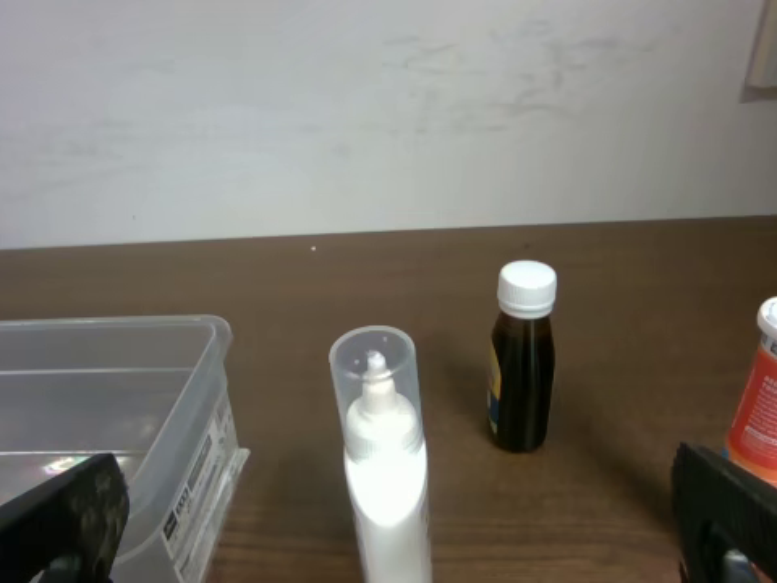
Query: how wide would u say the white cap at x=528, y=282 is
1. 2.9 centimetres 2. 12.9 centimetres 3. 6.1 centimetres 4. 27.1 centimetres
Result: 1.
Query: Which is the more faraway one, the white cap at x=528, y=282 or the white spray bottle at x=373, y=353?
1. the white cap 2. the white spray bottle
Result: 1.
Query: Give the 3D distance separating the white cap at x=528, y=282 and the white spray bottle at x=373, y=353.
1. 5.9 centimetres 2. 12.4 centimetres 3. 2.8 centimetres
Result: 2.
